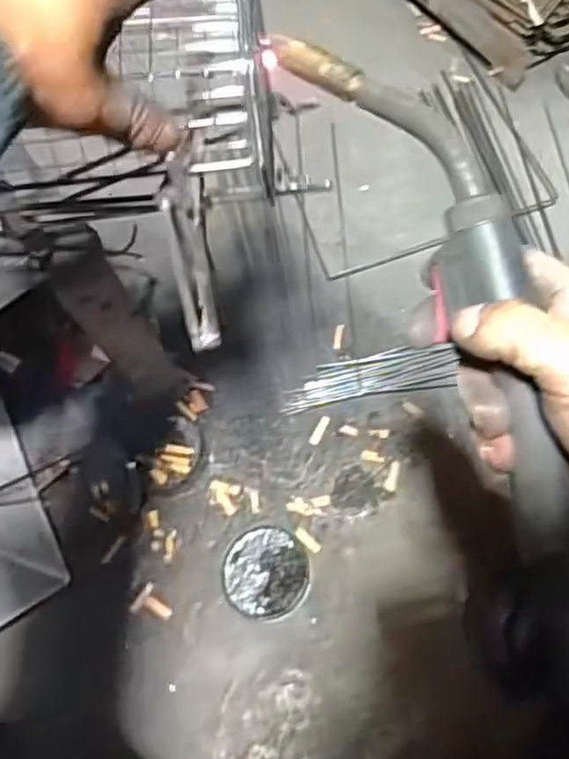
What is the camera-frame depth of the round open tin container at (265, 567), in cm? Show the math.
Edges: (265, 525), (265, 621)
True size across the line of sight ≈ 10.7 cm
Size in the image = 621 - 525 = 96 px
Focal length ≈ 690 px
Depth = focal length * true size / size in the image = 690 * 10.7 / 96 = 76.9 cm
